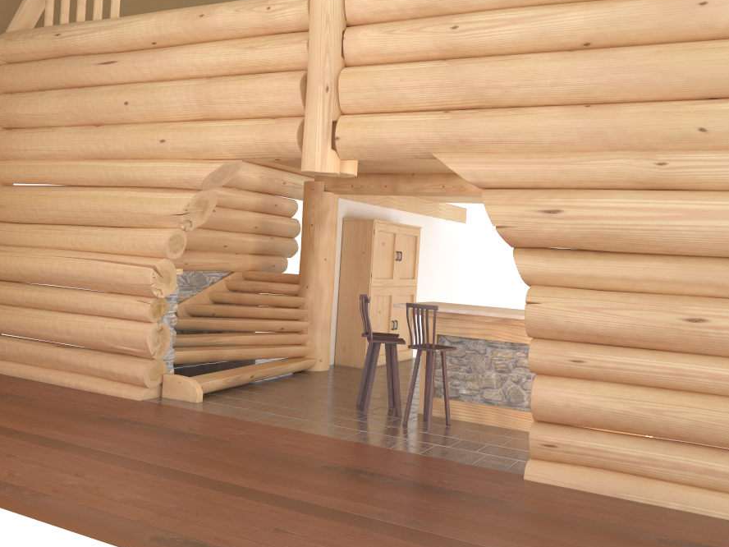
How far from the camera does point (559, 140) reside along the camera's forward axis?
20.1 feet

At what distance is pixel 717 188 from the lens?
5606 mm

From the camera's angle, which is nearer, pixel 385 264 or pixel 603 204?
pixel 603 204

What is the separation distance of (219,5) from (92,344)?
13.8 feet

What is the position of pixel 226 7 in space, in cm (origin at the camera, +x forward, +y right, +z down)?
(792, -151, -289)

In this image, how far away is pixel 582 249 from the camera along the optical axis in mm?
6142

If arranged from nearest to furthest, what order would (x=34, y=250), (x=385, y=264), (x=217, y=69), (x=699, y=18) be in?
(x=699, y=18) → (x=217, y=69) → (x=34, y=250) → (x=385, y=264)

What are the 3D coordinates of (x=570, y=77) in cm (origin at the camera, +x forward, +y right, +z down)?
(606, 173, -164)

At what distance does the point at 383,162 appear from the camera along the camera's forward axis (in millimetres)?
9480

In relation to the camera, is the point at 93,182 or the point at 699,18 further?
the point at 93,182

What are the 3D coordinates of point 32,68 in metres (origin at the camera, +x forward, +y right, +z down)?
(9.44, -4.28, -2.64)

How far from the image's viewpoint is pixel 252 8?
25.3 ft

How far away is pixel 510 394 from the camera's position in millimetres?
8036

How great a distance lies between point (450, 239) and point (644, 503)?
10.7 m

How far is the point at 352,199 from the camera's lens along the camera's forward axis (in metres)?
12.2

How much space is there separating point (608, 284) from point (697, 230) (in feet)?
2.70

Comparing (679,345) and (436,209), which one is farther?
(436,209)

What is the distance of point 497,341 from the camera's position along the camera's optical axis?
8.11 metres

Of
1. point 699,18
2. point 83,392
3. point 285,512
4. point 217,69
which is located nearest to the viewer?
point 285,512

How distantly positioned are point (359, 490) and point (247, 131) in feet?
13.0

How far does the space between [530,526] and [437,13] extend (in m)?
4.59

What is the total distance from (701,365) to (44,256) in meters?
7.52

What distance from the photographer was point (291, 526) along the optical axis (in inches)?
187
